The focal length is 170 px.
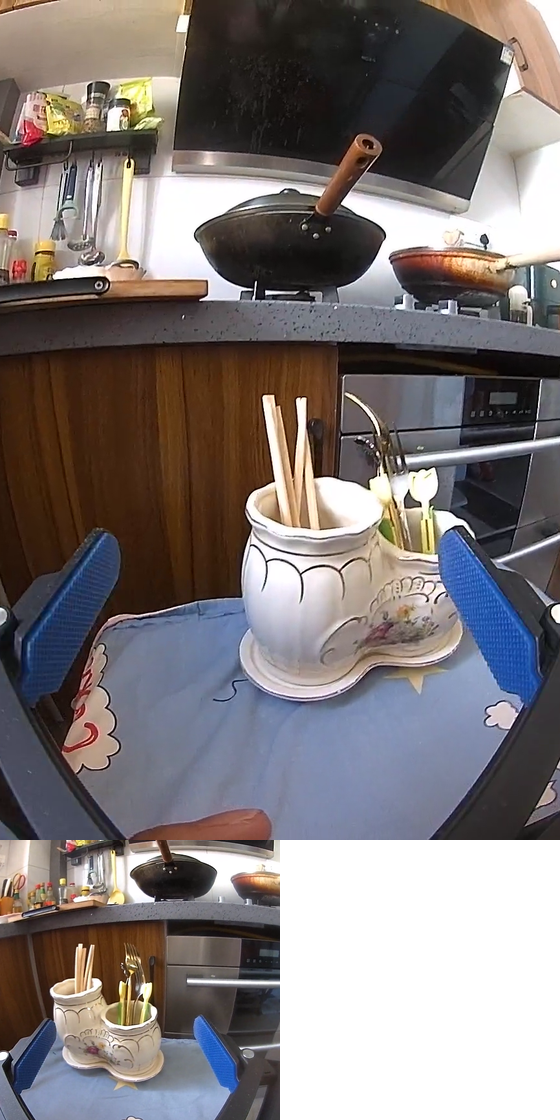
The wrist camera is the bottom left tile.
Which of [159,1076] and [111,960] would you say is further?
[111,960]

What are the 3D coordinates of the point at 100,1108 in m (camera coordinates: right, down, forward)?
(-0.053, 0.188, 0.196)

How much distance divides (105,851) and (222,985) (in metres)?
0.992

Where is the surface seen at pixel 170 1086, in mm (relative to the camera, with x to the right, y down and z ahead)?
(51, 170, 235)

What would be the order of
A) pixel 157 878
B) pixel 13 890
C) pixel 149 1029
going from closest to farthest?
1. pixel 149 1029
2. pixel 157 878
3. pixel 13 890

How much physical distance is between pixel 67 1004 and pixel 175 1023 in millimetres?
354

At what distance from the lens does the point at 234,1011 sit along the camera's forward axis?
441 mm

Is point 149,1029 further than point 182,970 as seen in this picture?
No

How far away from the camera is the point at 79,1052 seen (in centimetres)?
24.5

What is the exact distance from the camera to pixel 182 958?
431 millimetres

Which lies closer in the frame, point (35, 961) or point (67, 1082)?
point (67, 1082)

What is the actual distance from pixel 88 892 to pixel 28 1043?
1.054 m

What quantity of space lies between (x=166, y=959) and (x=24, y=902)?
0.893 m

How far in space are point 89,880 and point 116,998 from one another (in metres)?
0.801

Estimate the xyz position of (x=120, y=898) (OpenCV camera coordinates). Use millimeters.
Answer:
(-109, -470, 908)

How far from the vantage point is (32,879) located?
2.499ft

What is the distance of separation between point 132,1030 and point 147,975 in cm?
26.9

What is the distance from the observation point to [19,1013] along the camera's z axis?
488mm

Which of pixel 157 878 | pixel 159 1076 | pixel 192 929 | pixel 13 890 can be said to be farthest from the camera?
pixel 13 890

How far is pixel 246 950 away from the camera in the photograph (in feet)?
1.257

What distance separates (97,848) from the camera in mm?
794

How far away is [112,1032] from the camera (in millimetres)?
217

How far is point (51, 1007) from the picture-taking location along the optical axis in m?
0.599
